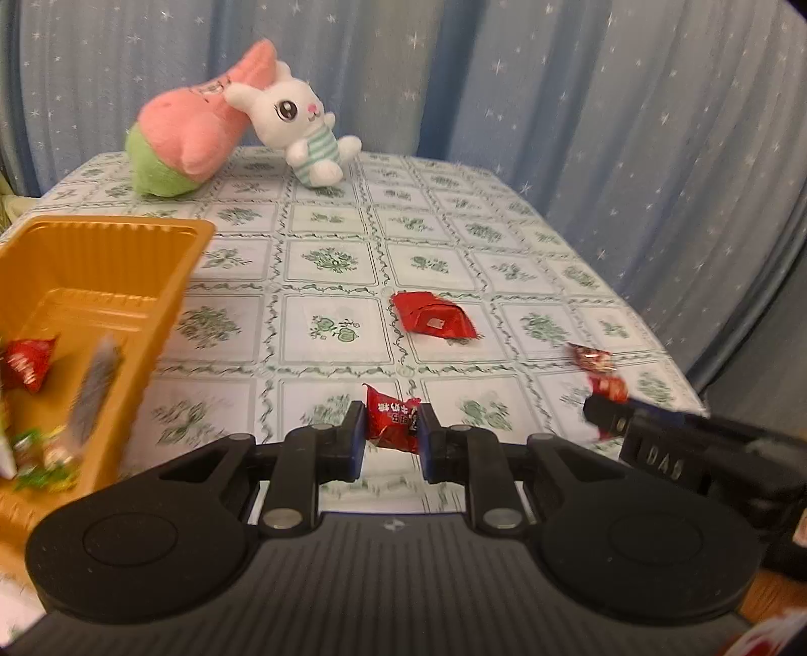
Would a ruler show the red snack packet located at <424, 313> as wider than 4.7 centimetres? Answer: no
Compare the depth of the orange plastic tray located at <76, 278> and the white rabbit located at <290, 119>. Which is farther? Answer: the white rabbit
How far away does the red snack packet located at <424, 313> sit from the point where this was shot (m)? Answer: 0.297 metres
